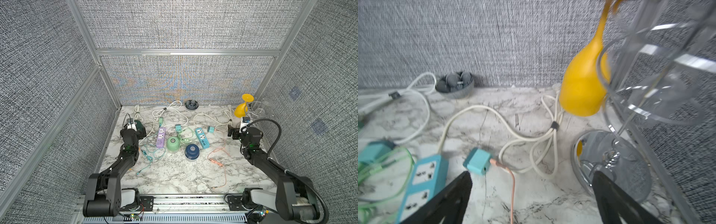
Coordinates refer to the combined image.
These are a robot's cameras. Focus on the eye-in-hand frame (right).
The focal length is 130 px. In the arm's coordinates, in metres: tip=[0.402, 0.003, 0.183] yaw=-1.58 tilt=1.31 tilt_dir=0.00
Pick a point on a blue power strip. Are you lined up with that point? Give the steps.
Blue power strip: at (423, 182)
Where the gripper would land if it went straight down: (535, 223)
Offset right in the image ≈ -0.202 m
Offset up in the image ≈ 0.046 m
Image right, in the arm's axes = (cos(yaw), sin(yaw)) = (cos(-1.58), sin(-1.58)) = (-0.009, -1.000)
Image up, in the arm's axes = (-sin(yaw), cos(yaw)) = (1.000, -0.009)
Move = offset right · image right + offset up · image up = -0.202 · (-0.009, -1.000) + 0.046 · (1.000, -0.009) = (0.048, 0.202) m
New position = tip + move = (0.402, 0.003) + (0.048, 0.202) = (0.450, 0.205) m
Length of the move = √(0.048² + 0.202²) = 0.208 m
Lined up (within 0.02 m)? 0.208 ≥ 0.02, so no
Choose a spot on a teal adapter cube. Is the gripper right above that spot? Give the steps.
Teal adapter cube: at (476, 162)
Where the gripper would land if it went straight down: (535, 223)
Offset right in the image ≈ -0.119 m
Offset up in the image ≈ 0.084 m
Image right, in the arm's axes = (cos(yaw), sin(yaw)) = (cos(-1.58), sin(-1.58)) = (-0.009, -1.000)
Image up, in the arm's axes = (-sin(yaw), cos(yaw)) = (1.000, -0.009)
Move = offset right · image right + offset up · image up = -0.119 · (-0.009, -1.000) + 0.084 · (1.000, -0.009) = (0.085, 0.118) m
New position = tip + move = (0.402, 0.003) + (0.085, 0.118) = (0.487, 0.121) m
Length of the move = √(0.085² + 0.118²) = 0.145 m
Lined up (within 0.02 m)? 0.145 ≥ 0.02, so no
